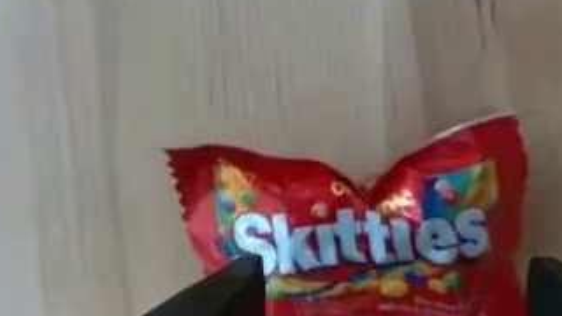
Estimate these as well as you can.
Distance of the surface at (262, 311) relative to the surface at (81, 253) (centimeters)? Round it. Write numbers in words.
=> six centimetres
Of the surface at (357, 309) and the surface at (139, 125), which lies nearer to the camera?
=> the surface at (357, 309)
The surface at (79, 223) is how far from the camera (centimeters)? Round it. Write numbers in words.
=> fourteen centimetres
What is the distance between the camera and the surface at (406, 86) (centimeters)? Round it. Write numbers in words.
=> thirteen centimetres
